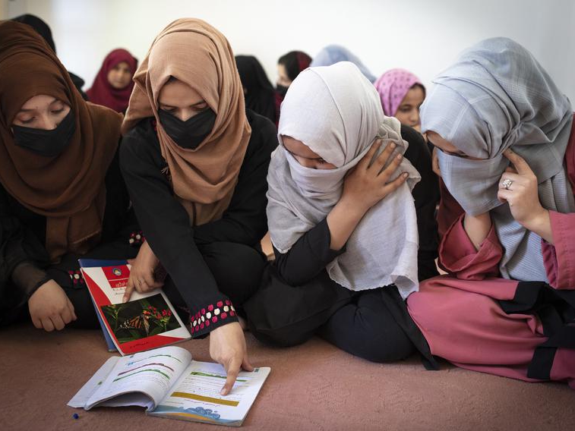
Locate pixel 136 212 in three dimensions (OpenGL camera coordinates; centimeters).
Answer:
(-42, 1, -152)

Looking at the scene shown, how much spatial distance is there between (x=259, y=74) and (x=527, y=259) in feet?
9.81

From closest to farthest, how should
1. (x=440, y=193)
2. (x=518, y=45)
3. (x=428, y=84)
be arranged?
(x=518, y=45) → (x=440, y=193) → (x=428, y=84)

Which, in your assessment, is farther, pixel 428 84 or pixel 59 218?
pixel 428 84

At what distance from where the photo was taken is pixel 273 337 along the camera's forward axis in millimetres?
1467

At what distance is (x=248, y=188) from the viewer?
1632mm

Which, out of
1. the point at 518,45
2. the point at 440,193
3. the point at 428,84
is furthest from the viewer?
the point at 428,84

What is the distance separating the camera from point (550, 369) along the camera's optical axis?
1.26 m

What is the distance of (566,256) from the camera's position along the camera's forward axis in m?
1.24

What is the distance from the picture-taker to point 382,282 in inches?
57.1

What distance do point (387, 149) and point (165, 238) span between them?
0.63m

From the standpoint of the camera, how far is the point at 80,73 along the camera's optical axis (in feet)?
14.5

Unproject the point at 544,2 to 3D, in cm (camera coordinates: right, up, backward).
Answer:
(135, 112, -287)

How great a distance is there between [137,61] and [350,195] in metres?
3.45

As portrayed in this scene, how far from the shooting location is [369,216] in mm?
1440

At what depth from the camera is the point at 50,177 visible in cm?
158

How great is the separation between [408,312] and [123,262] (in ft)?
2.80

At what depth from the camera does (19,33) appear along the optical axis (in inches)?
61.0

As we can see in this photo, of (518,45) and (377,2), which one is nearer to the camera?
(518,45)

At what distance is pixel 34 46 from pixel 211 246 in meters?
0.76

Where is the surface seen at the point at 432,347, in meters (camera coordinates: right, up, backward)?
(0.36, -0.33, -1.36)

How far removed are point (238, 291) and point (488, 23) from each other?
2964 mm
